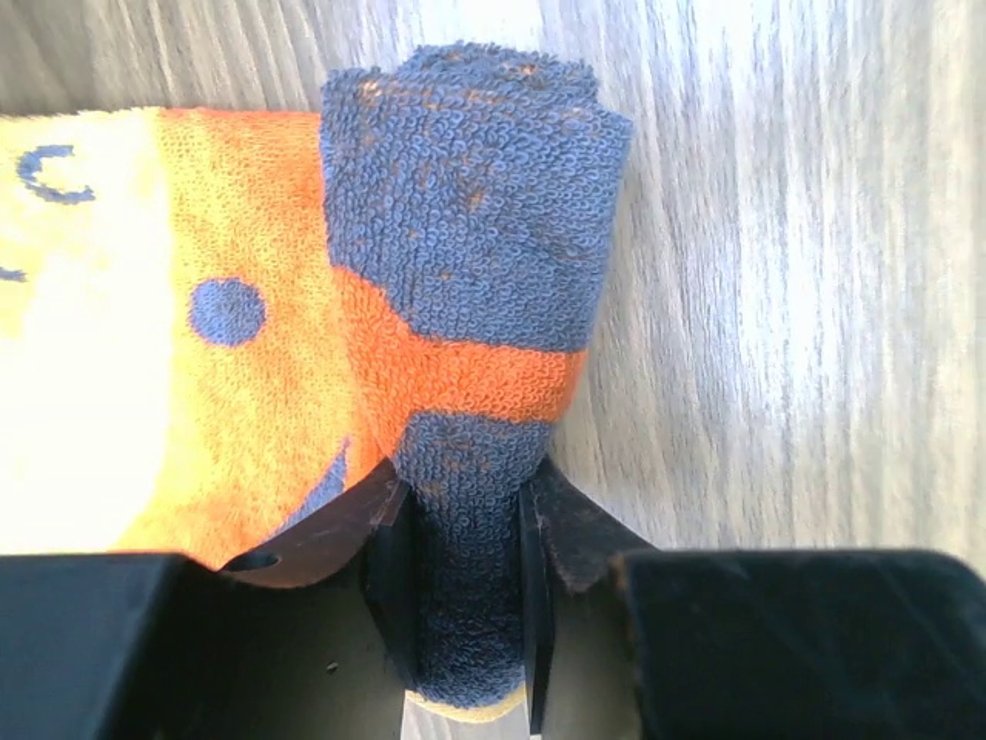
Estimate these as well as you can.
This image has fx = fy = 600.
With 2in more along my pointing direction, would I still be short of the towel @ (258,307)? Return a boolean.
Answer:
false
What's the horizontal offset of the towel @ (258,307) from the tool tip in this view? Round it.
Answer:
left: 2in
